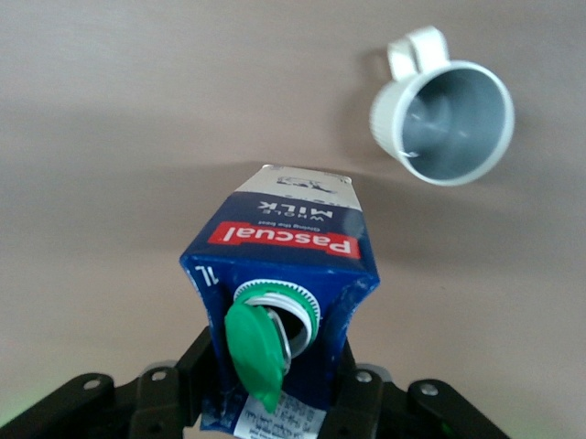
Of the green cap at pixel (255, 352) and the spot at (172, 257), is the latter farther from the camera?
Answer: yes
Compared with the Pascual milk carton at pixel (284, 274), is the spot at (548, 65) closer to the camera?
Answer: no
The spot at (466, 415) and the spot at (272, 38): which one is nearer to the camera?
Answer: the spot at (466, 415)
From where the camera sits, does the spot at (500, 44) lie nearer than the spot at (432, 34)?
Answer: no
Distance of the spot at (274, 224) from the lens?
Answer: 15.9cm
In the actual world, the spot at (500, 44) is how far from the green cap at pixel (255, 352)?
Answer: 33.9cm
